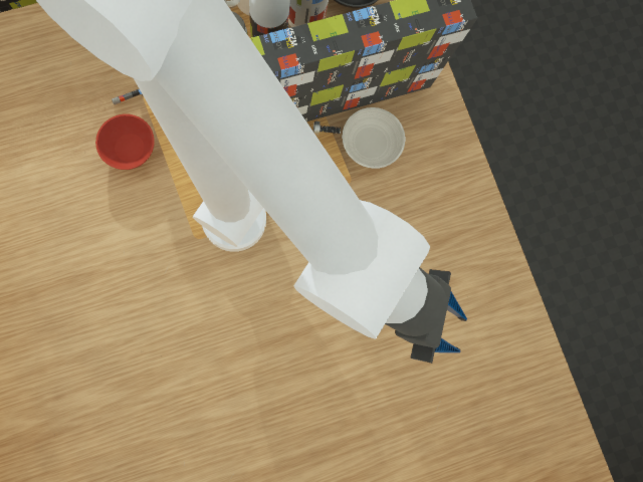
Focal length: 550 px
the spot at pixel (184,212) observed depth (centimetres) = 89
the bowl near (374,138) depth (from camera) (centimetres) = 94
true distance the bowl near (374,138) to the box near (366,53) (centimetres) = 21
